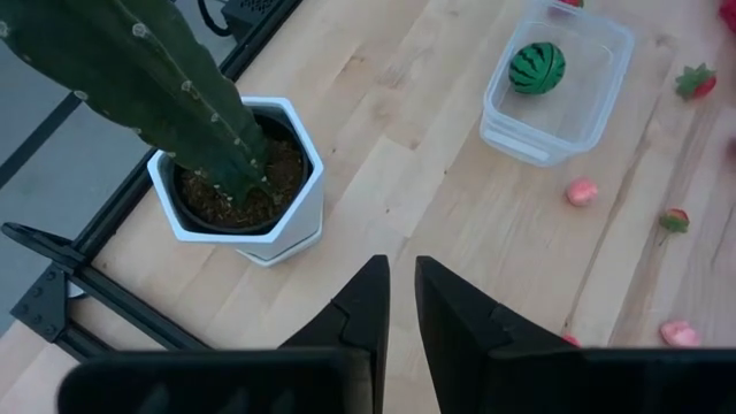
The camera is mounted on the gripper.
<question>Work out how far the watermelon ball located at x=537, y=62 is from the camera's viewpoint. Report lengths in cm.</question>
<answer>roughly 44.0 cm</answer>
<question>How wide is the watermelon ball located at x=537, y=62, so I know how far to open the claw, in cm?</question>
<answer>roughly 6.2 cm</answer>
